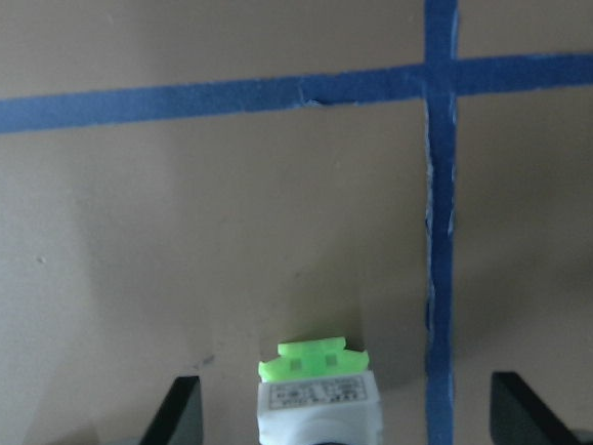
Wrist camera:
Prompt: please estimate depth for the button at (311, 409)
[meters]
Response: 0.138 meters, roughly.

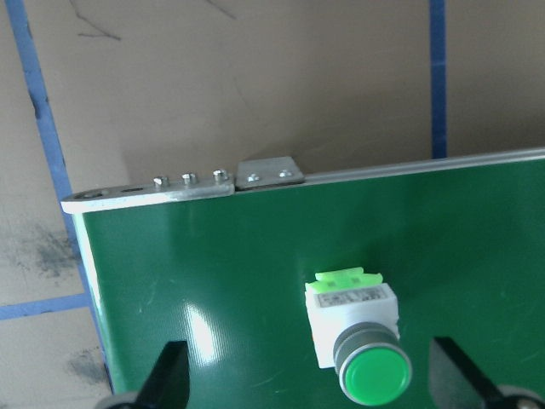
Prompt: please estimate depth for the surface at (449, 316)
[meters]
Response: 0.245 meters, roughly.

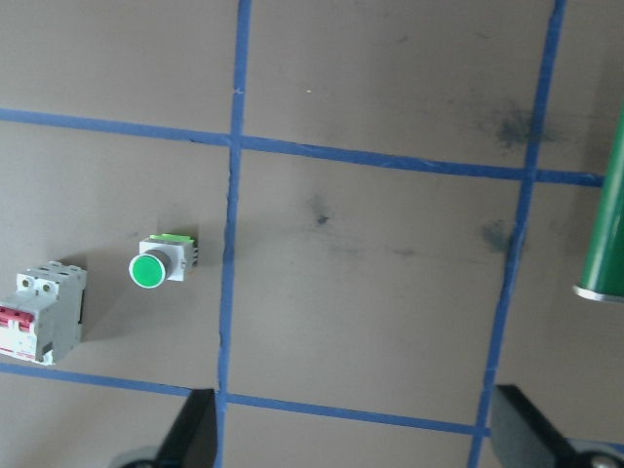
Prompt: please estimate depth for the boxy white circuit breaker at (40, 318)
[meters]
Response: 0.353 meters, roughly.

